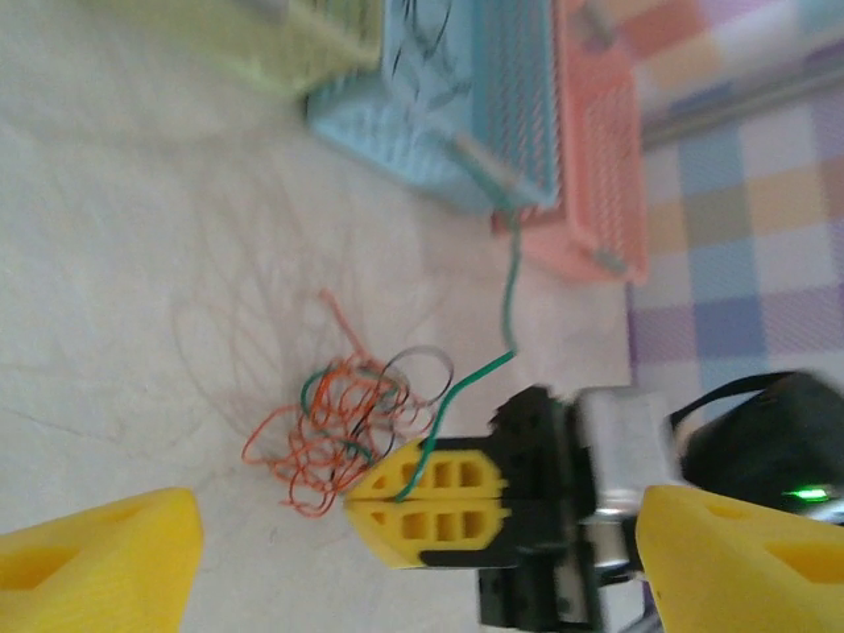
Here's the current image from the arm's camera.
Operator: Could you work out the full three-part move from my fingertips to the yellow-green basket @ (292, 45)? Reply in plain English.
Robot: The gripper-frame move from the fingertips to the yellow-green basket @ (292, 45) is 65 mm left, 83 mm up and 242 mm forward.
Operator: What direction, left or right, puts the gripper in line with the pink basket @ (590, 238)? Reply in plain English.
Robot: In the photo, the pink basket @ (590, 238) is found to the right of the gripper.
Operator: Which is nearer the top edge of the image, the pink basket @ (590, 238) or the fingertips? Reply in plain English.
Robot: The pink basket @ (590, 238) is nearer the top of the image than the fingertips.
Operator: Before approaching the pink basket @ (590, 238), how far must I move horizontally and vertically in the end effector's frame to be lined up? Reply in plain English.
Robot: In the end effector's frame, pointing the fingers straight at the pink basket @ (590, 238) calls for a shift of 162 mm right and 70 mm down.
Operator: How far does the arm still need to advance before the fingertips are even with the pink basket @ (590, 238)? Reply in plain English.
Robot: The gripper's remaining advance to be level with the pink basket @ (590, 238) is 392 mm.
